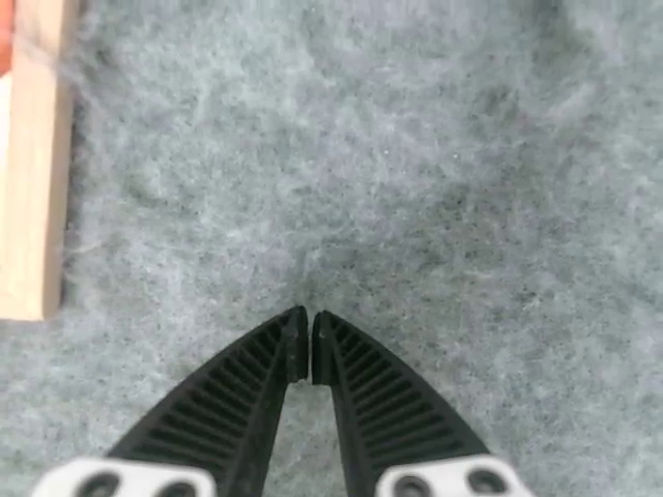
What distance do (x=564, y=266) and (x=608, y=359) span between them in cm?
3.1

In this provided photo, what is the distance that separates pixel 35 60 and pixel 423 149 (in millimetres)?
94

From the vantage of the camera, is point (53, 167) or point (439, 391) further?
point (439, 391)

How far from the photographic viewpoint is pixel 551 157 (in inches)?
5.01

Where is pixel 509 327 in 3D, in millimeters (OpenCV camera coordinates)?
(51, 24, 132)

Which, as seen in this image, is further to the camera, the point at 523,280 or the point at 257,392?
the point at 523,280

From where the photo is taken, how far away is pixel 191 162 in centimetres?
11.9

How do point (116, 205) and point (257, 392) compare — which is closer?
point (257, 392)

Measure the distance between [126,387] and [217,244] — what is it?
0.045 m

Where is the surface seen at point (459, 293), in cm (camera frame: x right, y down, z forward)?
(3.7, 1.4, 12.9)

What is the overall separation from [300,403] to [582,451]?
85 millimetres

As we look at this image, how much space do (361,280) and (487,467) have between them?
0.060 m

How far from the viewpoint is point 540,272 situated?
0.131m

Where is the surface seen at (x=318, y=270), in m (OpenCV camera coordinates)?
(-0.002, 0.008, 0.125)

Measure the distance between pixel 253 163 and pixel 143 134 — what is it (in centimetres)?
2.8

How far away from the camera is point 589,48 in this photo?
124 millimetres

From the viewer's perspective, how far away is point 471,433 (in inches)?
3.32

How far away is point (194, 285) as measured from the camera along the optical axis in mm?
123

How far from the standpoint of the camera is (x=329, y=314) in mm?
122

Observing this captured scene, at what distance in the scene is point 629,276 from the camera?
5.24 inches

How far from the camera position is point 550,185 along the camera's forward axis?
12.8 centimetres
